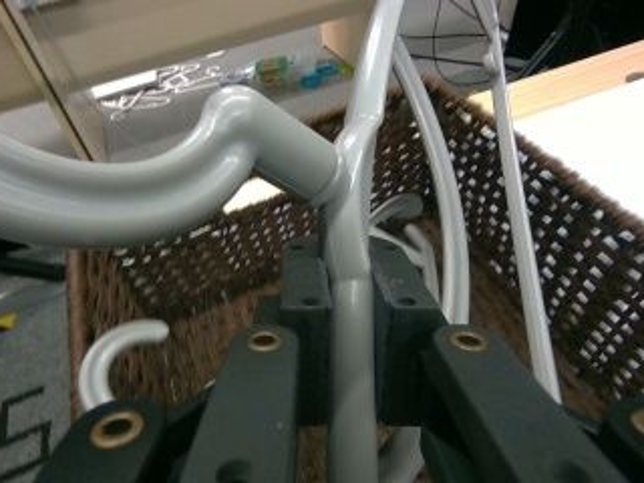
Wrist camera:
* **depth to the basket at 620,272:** 222 mm.
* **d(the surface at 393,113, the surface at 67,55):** 1415 mm.
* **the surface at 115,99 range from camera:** 2060 mm.
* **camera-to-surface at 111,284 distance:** 259 mm.
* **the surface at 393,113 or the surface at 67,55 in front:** The surface at 393,113.
